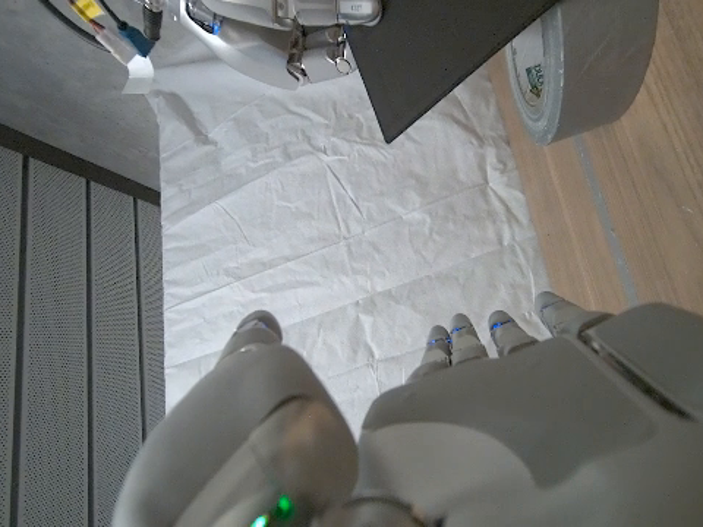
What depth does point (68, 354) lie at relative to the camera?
1.26 metres

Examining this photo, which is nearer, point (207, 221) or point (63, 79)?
point (207, 221)

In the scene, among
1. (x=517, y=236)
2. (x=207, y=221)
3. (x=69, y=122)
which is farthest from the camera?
(x=69, y=122)

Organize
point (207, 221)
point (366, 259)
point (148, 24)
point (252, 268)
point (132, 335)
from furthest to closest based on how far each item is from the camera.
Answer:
point (132, 335) → point (207, 221) → point (252, 268) → point (366, 259) → point (148, 24)

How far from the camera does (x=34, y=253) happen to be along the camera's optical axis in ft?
4.15

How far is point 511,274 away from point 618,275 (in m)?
0.27

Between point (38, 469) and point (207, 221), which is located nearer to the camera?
point (207, 221)

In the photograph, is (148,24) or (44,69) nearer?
(148,24)

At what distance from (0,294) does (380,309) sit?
127.8 centimetres

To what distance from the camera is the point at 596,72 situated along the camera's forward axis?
0.615 ft

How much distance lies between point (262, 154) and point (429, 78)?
63.3 centimetres

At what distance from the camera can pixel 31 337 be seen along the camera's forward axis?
118.9cm

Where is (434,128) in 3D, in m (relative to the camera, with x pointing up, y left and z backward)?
(0.242, -0.165, -0.632)

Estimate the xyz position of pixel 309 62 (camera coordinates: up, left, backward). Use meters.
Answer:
(0.159, 0.034, -0.293)

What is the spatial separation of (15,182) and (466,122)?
1.53 metres

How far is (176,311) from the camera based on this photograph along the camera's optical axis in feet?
2.64

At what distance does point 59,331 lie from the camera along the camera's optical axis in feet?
4.14

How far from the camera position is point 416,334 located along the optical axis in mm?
579

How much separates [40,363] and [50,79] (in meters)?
0.85

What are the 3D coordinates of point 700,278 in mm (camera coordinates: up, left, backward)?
(-8, -208, -173)

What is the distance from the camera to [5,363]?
3.660 feet

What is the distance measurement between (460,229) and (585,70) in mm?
407

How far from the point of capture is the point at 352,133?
0.70 metres
